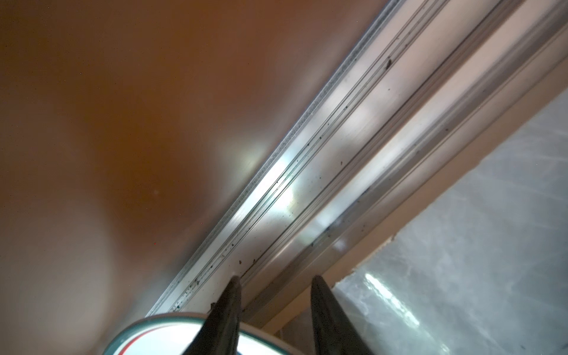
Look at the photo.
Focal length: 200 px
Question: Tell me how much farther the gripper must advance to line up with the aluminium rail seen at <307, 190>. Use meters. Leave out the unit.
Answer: 0.057

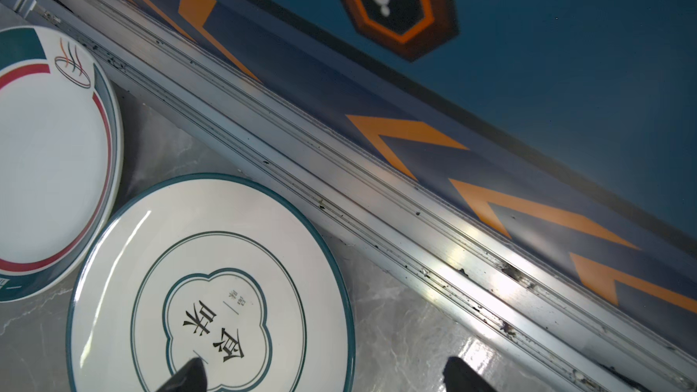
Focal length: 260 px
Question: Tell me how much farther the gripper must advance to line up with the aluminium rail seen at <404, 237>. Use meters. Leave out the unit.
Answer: 0.100

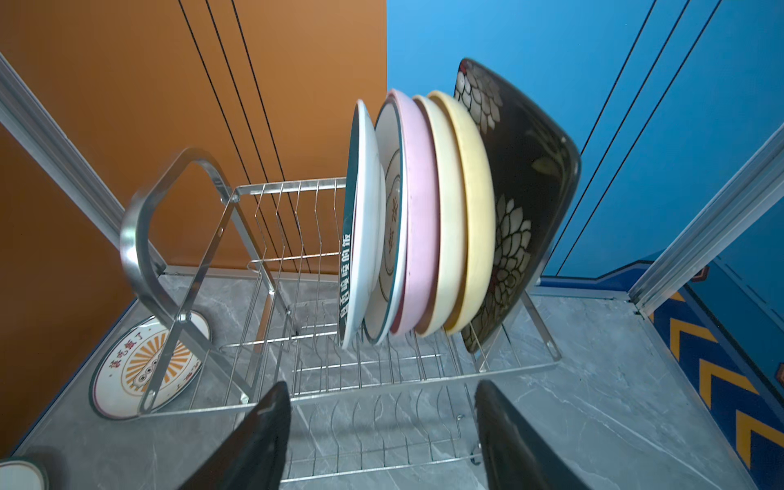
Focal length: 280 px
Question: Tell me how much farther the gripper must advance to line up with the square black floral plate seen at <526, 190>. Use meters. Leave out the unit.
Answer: 0.124

